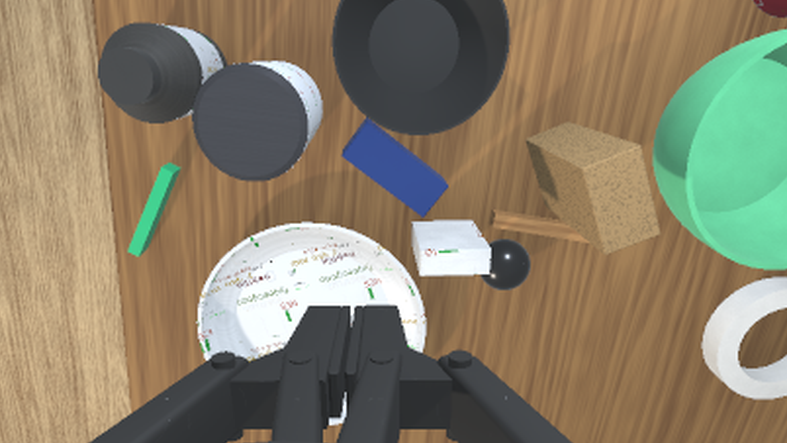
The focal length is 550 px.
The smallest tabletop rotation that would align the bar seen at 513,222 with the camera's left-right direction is 10 deg.
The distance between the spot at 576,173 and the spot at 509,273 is 11.6 cm.
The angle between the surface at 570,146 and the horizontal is 90 deg.
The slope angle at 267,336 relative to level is 0 deg.
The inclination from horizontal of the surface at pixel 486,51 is 68 deg.
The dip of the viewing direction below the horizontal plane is 74 deg.
